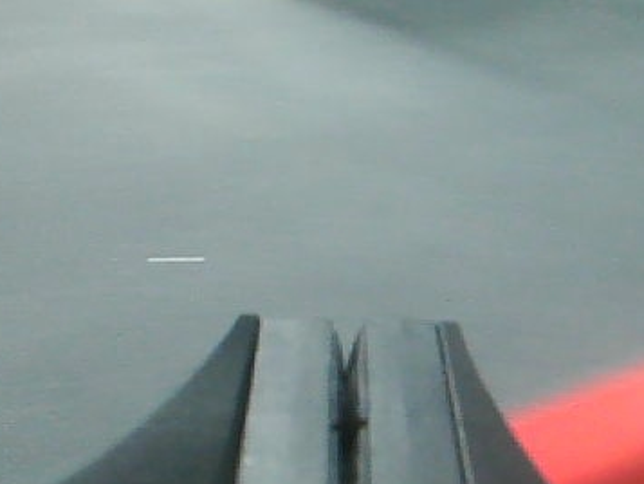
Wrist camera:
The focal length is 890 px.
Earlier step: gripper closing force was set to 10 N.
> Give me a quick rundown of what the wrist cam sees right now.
The view is mostly a plain, blurry grey surface with a short thin white line on it. Two grey gripper fingers come up from the bottom edge. Part of a bright red object shows in the lower right corner.
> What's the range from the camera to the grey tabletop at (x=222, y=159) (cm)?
That's 53.8 centimeters.
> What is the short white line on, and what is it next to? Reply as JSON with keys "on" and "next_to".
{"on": "grey surface", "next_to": "gripper fingers"}
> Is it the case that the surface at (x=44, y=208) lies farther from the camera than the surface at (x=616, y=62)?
no
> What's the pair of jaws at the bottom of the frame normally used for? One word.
Gripping
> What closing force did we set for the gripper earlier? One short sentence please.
The gripper closing force was set to 10 N.
